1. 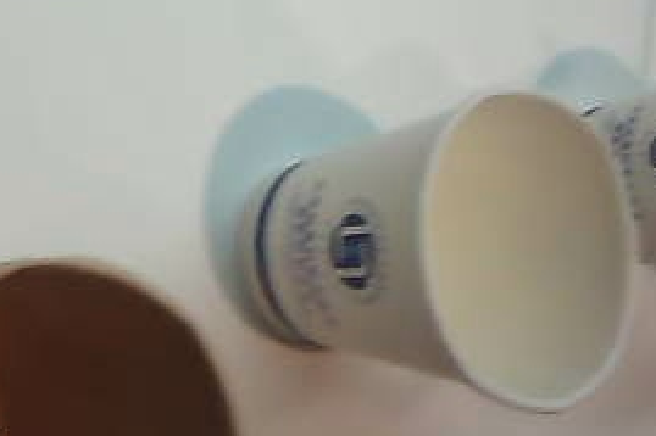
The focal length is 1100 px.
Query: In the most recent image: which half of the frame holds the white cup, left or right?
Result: right
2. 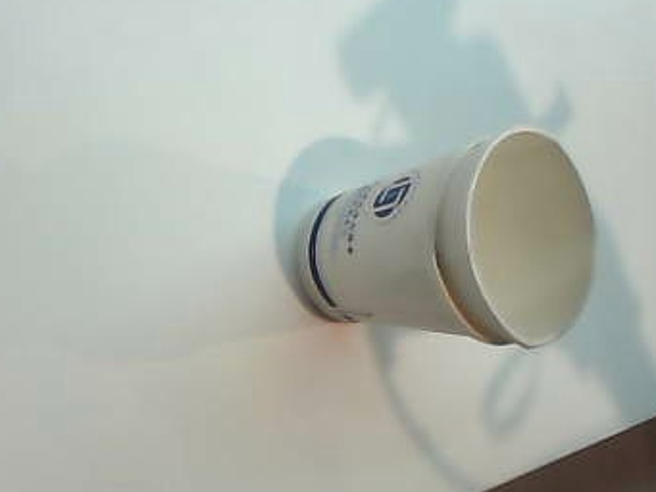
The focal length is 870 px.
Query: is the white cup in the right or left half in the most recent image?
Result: right
